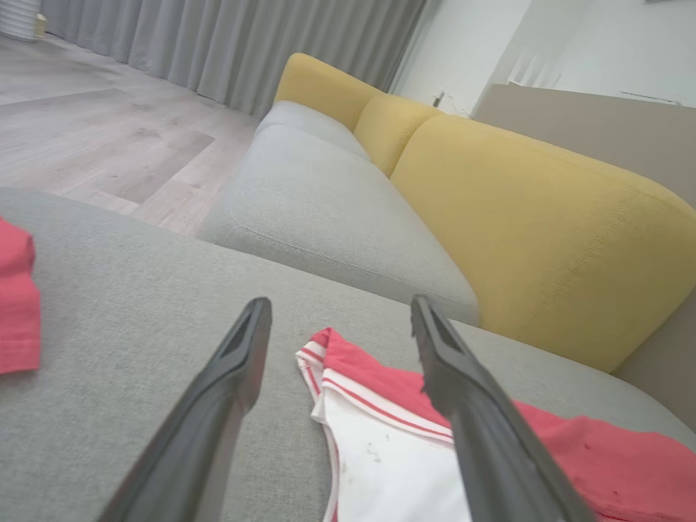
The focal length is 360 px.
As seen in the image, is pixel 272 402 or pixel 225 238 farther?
pixel 225 238

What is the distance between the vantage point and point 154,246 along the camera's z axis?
359 millimetres

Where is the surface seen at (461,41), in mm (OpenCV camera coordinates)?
(698, -1352, 2227)

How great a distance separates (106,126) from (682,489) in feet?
6.961

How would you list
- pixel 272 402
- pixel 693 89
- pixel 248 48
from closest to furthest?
pixel 272 402 < pixel 693 89 < pixel 248 48

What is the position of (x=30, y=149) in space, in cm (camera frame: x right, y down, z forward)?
(-107.2, -37.8, 114.5)

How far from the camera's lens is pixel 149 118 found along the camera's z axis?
6.535 feet

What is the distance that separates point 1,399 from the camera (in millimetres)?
171

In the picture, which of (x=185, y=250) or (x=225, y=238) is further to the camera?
(x=225, y=238)

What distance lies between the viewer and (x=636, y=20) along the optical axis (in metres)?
1.380

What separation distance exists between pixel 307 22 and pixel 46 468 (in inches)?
147.97

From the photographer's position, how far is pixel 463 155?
3.612 feet

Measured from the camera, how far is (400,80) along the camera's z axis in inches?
125.85

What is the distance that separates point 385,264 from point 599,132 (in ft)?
2.902

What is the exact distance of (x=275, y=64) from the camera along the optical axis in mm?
3297

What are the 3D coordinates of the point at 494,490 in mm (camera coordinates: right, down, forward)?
(25, 39, 58)

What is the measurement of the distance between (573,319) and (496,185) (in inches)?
14.94

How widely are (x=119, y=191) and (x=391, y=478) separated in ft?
4.235

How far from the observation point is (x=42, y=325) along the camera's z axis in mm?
218

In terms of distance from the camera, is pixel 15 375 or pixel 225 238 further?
pixel 225 238

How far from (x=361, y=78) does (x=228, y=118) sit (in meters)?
1.366

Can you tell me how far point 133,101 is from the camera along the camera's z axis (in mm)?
2164

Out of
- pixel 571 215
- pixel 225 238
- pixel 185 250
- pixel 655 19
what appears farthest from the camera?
pixel 655 19
